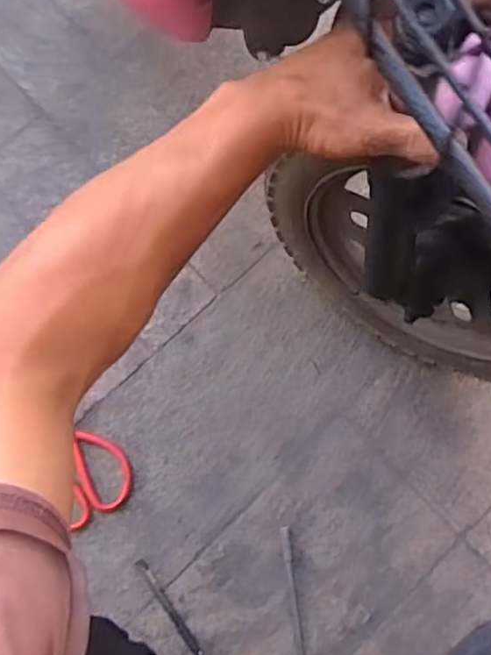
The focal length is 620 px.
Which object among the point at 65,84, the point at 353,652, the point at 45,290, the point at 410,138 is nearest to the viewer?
the point at 45,290

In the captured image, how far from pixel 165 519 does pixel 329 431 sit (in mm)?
209

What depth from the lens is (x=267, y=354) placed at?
716 millimetres

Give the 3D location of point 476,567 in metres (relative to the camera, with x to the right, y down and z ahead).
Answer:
(0.268, 0.278, 0.681)

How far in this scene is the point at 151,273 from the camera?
1.125 ft

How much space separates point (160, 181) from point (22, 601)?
0.705 ft

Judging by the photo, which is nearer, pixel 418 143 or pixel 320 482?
pixel 418 143

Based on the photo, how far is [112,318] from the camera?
33.1 cm

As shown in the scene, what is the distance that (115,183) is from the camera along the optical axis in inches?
13.37

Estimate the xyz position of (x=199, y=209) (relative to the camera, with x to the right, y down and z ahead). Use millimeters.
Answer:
(-25, -65, 353)

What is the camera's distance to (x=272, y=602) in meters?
0.66

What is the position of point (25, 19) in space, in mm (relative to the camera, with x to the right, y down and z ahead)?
(-259, -362, 782)

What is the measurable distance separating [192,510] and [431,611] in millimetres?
296

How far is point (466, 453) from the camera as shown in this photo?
2.304 ft

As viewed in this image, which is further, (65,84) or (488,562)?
(65,84)

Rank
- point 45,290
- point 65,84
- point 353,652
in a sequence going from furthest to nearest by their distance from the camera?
point 65,84 > point 353,652 > point 45,290

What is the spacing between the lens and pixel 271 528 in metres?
0.68

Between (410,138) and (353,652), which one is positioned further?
(353,652)

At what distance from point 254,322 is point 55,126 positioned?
12.58 inches

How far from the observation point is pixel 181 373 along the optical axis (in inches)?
27.89

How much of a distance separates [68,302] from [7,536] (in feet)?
0.38

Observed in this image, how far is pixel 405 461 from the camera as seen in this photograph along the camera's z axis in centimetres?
70.1

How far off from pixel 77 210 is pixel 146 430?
15.97 inches
